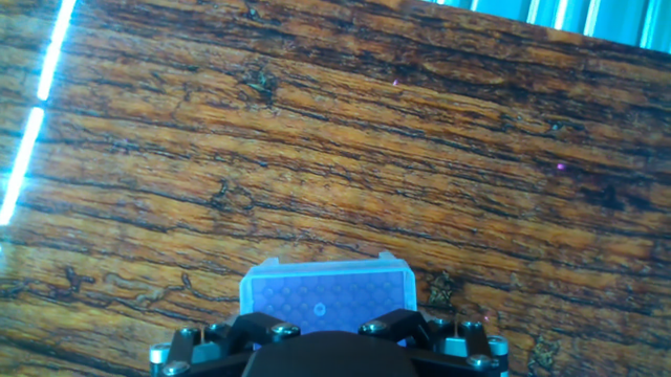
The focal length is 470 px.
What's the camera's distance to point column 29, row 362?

29.6 cm

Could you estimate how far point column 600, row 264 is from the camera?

30.9 cm

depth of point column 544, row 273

30.7 cm

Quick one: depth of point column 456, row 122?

31.0 cm

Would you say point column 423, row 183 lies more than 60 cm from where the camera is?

No

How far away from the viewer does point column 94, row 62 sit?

30.5 cm

